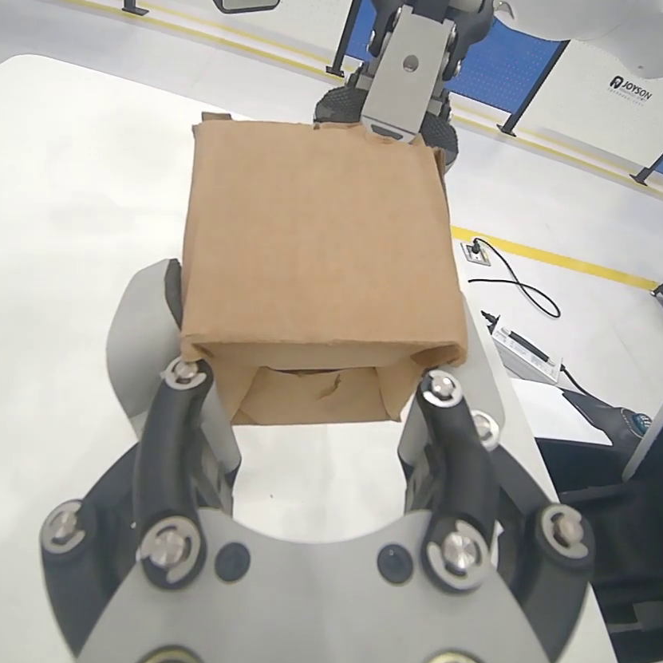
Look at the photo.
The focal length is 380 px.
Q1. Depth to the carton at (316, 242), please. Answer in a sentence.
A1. It's about 4.1 inches away.

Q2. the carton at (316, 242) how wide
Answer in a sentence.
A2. That'd be about 2.9 inches.

